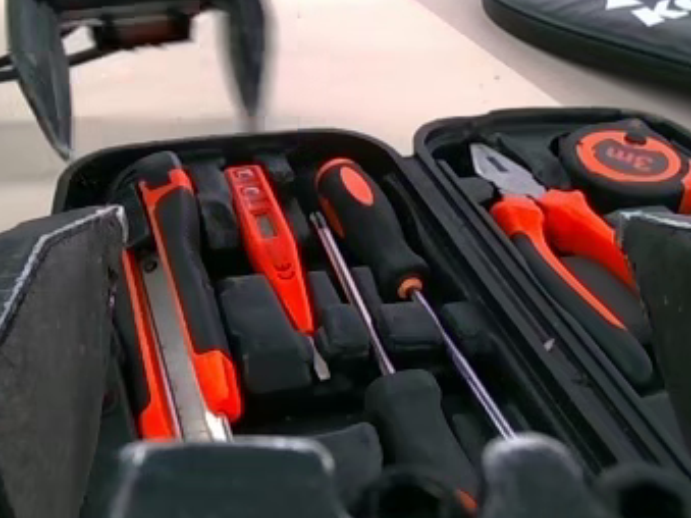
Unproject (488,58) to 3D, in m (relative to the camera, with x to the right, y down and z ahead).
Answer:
(0.093, -0.130, 0.517)

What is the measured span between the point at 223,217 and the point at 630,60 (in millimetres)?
300

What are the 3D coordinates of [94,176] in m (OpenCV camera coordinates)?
(-0.098, -0.033, 0.313)

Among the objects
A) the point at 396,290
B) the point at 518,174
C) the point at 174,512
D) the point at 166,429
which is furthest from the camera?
the point at 518,174

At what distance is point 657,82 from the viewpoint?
1.598 feet

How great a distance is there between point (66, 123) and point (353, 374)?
125 mm

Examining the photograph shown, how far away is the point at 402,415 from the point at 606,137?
0.662 feet

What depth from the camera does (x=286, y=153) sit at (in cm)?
34.5

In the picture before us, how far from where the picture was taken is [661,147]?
1.192 feet

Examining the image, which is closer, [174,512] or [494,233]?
[174,512]

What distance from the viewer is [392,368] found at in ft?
0.809

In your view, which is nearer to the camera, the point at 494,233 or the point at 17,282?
the point at 17,282

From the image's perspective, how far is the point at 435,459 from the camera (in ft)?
0.705

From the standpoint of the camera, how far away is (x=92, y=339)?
89mm

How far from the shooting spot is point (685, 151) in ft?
1.225

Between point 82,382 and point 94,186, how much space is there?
0.242 meters

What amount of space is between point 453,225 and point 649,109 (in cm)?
22.7

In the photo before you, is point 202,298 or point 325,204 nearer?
point 202,298

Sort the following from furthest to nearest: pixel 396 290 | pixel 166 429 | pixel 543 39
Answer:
pixel 543 39, pixel 396 290, pixel 166 429

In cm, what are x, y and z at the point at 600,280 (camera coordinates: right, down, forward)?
(9.2, 0.7, 29.4)

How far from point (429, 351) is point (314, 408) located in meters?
0.040

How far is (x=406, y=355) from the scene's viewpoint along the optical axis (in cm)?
25.3

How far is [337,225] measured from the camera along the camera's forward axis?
313 millimetres
